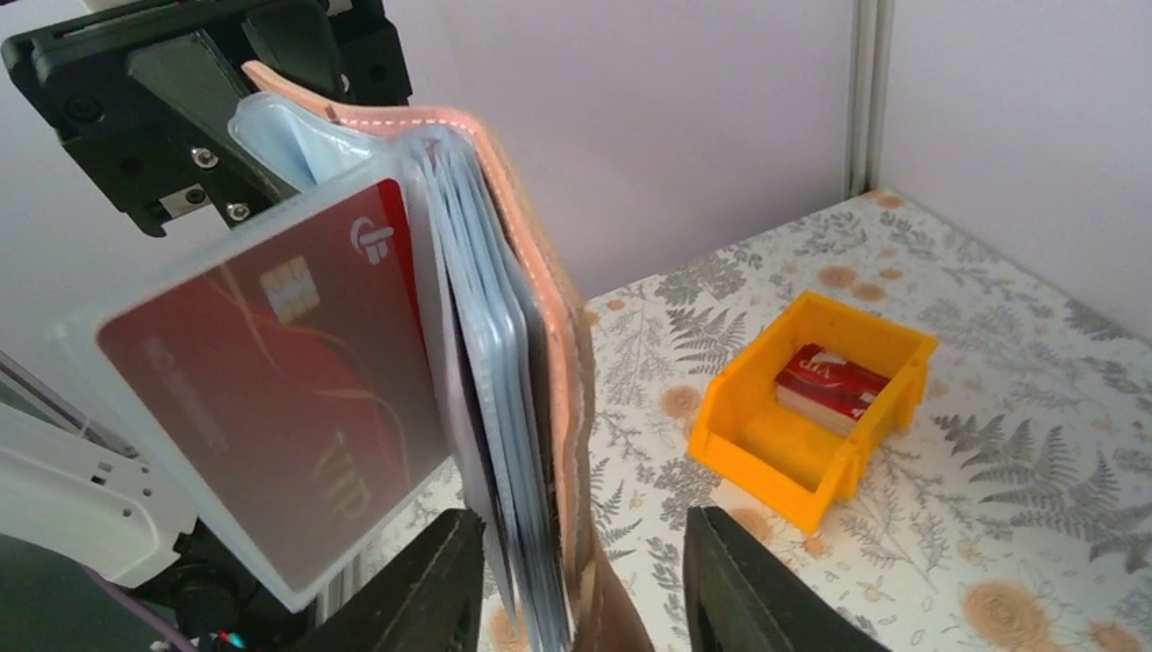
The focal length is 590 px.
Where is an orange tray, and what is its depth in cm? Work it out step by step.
Position in the image: (772, 439)
Opposite edges: (750, 494), (869, 315)
Size in the image = √((869 - 750)² + (494 - 315)²) = 215 px
Real size ≈ 18.3 cm
Depth = focal length × real size / size in the image = 590 × 18.3 / 215 = 50.2 cm
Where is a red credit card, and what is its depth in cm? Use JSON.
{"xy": [271, 394], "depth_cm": 9.6}
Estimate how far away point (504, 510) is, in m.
0.093
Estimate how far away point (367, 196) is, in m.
0.098
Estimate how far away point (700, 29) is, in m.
0.608
